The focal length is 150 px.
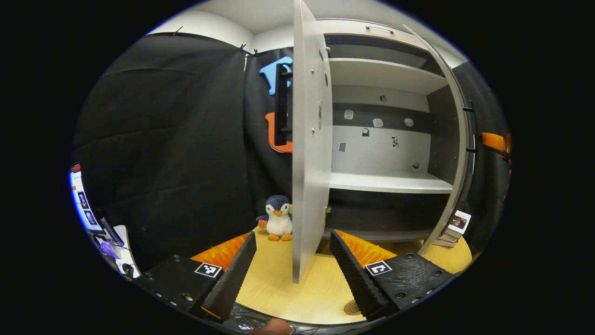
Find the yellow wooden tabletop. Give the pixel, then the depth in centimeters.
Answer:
(279, 279), 35.1 centimeters

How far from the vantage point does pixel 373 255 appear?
3.33 inches

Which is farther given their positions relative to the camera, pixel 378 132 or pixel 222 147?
pixel 222 147

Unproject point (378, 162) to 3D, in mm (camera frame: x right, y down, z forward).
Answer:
(366, -37, 584)

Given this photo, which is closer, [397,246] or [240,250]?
[240,250]

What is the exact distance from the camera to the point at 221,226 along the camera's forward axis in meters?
0.760

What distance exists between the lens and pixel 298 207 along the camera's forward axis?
0.547 feet

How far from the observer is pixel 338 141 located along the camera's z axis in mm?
616

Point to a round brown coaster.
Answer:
(351, 307)

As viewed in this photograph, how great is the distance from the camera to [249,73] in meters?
0.810

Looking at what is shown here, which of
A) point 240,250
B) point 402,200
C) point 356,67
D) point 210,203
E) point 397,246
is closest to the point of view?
point 240,250

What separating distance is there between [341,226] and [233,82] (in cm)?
104.8

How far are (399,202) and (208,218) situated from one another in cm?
100.7

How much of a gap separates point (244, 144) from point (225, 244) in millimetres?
900

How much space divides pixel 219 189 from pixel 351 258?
2.699ft

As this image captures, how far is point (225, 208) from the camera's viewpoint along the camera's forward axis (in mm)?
793

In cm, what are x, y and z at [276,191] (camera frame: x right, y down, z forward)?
(-13.3, 17.6, 103.2)

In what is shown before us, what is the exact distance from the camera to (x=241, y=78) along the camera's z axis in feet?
2.507

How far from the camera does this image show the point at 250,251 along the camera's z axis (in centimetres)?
12.2
